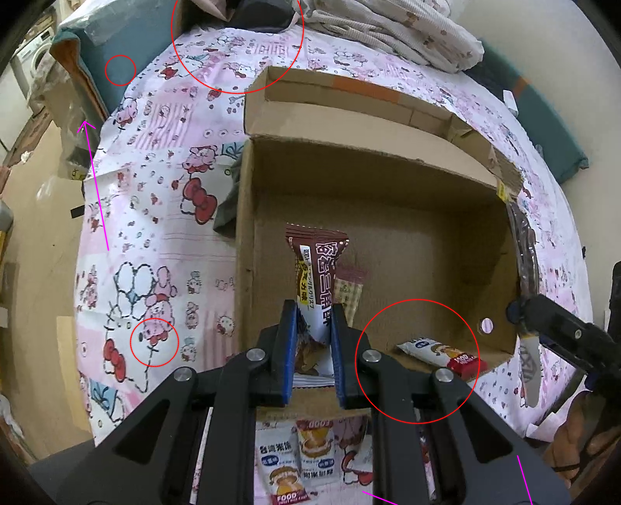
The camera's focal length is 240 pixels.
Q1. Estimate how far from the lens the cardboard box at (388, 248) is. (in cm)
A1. 25.8 cm from the camera.

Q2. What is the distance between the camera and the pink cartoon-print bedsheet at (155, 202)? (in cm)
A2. Roughly 24.0 cm from the viewpoint.

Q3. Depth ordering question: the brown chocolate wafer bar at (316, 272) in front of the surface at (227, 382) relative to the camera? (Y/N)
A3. N

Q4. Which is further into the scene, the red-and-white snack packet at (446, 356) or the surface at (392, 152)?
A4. The red-and-white snack packet at (446, 356) is deeper.

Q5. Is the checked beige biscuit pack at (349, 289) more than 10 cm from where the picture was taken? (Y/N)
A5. Y

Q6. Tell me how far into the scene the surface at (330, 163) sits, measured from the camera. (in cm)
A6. Estimated at 17.1 cm.

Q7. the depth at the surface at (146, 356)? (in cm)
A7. The camera is 18.1 cm from the surface at (146, 356).

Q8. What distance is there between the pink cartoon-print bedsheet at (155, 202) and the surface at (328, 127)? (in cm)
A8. I'd say 21.8 cm.

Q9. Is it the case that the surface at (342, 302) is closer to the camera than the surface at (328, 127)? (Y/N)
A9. N

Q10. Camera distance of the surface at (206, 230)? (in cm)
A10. Looks like 24.7 cm.

